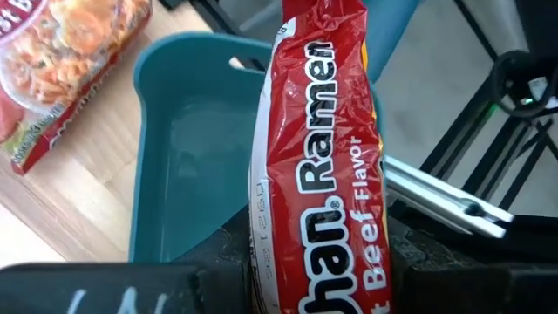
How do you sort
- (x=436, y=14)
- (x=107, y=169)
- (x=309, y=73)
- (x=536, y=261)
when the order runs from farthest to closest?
(x=436, y=14)
(x=107, y=169)
(x=536, y=261)
(x=309, y=73)

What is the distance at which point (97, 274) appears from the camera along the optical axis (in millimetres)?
34

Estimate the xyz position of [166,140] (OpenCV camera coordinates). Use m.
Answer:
(-0.081, -0.013, 0.200)

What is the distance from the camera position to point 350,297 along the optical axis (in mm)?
53

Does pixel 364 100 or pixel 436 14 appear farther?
pixel 436 14

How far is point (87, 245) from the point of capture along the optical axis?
0.600 feet

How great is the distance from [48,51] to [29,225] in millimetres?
106

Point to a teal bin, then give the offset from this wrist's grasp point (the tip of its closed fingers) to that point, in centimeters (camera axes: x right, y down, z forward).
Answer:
(182, 149), offset (-8.3, -2.7, 9.8)

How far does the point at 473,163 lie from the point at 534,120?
3.65 inches

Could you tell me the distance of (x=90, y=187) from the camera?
0.187 metres

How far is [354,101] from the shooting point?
0.204ft

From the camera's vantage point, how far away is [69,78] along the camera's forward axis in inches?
6.32

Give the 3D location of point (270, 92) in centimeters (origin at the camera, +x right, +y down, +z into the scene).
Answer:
(-0.2, -1.5, 6.3)

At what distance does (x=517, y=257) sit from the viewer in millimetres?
152

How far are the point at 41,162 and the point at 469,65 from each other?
6.030 ft

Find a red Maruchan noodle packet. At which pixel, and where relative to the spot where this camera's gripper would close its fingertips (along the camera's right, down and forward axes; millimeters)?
(318,149), offset (-2, -21, -51)

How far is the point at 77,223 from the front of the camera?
0.598 feet

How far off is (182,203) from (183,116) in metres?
0.064

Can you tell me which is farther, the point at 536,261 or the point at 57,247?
the point at 57,247
